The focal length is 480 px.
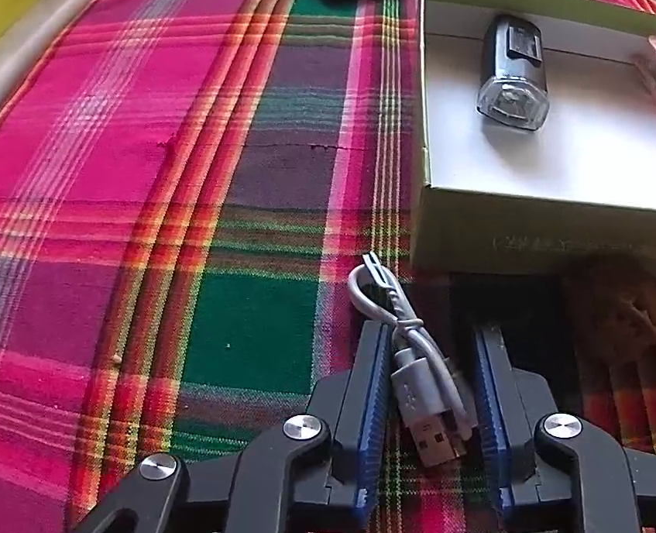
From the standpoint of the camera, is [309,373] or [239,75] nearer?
[309,373]

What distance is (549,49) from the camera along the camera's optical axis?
0.211 metres

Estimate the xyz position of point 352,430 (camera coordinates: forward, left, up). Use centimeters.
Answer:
(8.2, -0.3, -2.9)

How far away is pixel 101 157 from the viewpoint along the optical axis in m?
0.181

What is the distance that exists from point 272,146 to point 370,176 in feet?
0.134

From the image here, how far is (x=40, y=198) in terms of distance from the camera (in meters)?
0.170

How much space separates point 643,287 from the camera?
11.0cm

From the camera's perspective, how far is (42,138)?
7.52 inches

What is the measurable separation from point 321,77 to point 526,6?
0.109 meters

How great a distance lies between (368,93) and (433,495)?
158mm

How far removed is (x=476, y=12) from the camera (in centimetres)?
20.4

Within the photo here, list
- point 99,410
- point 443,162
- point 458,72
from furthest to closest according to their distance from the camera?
point 458,72 > point 443,162 > point 99,410

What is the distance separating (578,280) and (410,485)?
0.074 m

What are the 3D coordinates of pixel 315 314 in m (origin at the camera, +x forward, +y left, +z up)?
(0.139, 0.004, -0.014)

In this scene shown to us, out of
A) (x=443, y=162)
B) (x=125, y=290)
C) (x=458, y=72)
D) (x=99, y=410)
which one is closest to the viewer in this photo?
(x=99, y=410)

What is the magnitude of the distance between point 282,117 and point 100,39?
0.146 metres

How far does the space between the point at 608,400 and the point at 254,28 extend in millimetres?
234

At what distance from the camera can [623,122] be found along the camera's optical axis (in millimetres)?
180

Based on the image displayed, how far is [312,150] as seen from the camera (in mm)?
176

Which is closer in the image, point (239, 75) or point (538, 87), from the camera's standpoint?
point (538, 87)

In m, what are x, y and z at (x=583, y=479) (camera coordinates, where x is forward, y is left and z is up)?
(0.061, -0.037, -0.034)

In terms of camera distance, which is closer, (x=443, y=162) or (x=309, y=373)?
(x=309, y=373)

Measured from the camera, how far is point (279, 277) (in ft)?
0.482
